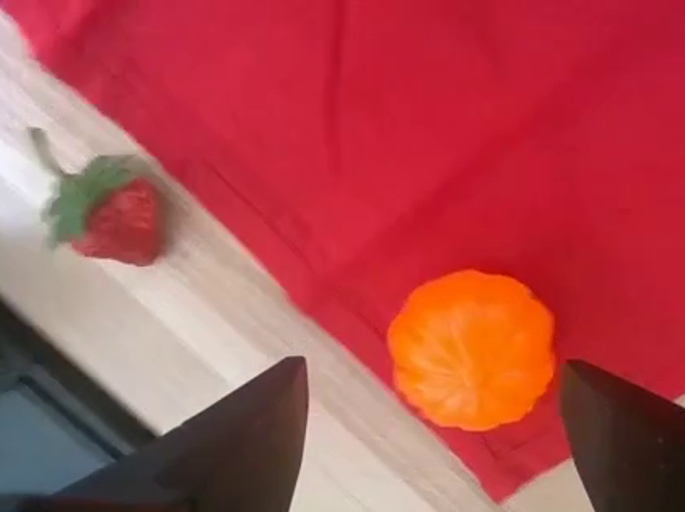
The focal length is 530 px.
Suppose the picture is mirrored top-to-bottom. Is the orange fruit at 471,327 then to the right or left of the strawberry at 101,210? -> right
From the camera's angle, does the strawberry at 101,210 head right if it's pushed away from the orange fruit at 471,327? -> no
If the picture were mirrored top-to-bottom, would the orange fruit at 471,327 then sit nearer the top edge than the strawberry at 101,210? -> yes
